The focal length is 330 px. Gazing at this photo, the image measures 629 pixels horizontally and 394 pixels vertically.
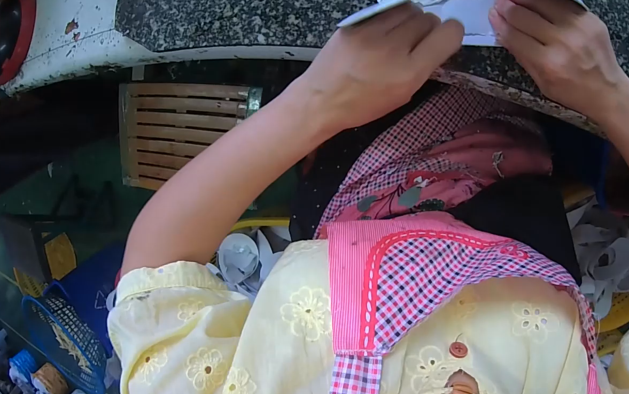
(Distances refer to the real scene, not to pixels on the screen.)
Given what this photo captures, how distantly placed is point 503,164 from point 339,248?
0.259m

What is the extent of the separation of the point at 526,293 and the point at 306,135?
184mm

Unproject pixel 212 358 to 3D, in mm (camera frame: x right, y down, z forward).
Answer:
(-64, 92, 171)

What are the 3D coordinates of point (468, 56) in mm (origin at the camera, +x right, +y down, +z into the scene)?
(118, -120, 229)

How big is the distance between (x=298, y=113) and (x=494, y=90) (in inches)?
7.36

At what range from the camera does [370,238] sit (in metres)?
0.226

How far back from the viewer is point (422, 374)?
0.169 metres

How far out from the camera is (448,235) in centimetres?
23.5

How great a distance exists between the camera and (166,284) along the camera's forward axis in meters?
0.221

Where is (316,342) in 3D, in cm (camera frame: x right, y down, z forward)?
(0.0, 8.4, 17.8)

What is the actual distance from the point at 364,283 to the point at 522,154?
0.300 meters

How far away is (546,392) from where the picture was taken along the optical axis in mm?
127

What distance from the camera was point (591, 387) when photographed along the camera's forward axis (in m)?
0.119

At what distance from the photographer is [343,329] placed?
176 mm

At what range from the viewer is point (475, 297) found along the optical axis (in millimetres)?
199

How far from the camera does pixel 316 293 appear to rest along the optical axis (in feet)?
0.654

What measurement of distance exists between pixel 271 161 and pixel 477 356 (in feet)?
0.632
